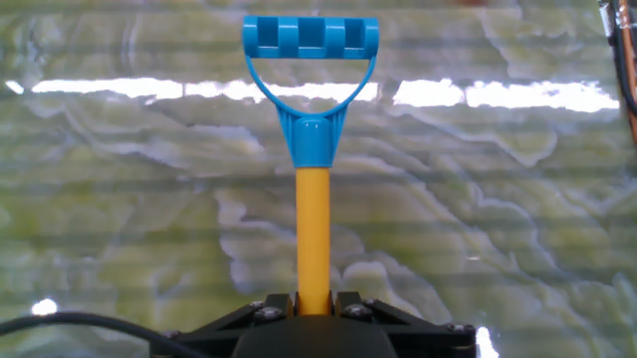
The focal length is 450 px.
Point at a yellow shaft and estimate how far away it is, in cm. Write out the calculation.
Pixel: (313, 177)
Edges: (298, 241), (329, 241)
Span in pixels = 329 - 298 = 31 px
Physical span ≈ 1.1 cm
Distance = focal length × physical span / span in pixels = 450 × 1.1 / 31 = 16.0 cm
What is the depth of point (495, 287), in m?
0.330
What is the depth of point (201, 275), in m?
0.323
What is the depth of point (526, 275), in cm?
33.3
